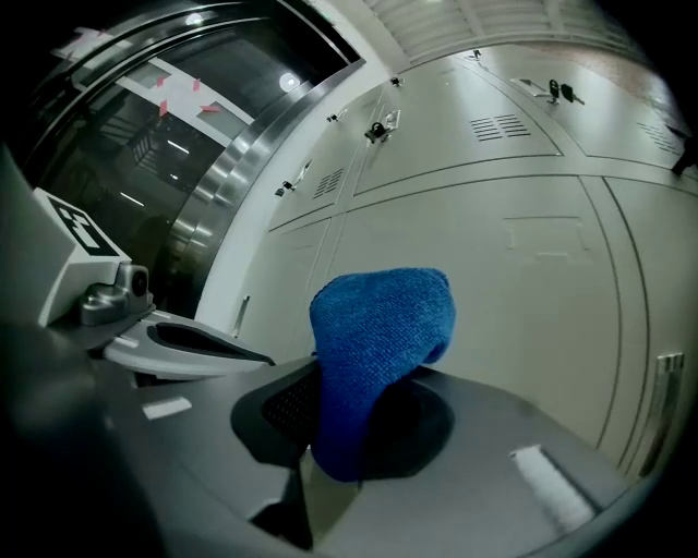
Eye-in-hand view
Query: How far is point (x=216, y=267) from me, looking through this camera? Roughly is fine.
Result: ~37 centimetres
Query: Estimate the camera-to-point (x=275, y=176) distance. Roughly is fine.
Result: ~48 centimetres
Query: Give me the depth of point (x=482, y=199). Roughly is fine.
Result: ~11 centimetres
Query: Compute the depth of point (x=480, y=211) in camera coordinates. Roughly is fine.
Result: ~11 centimetres
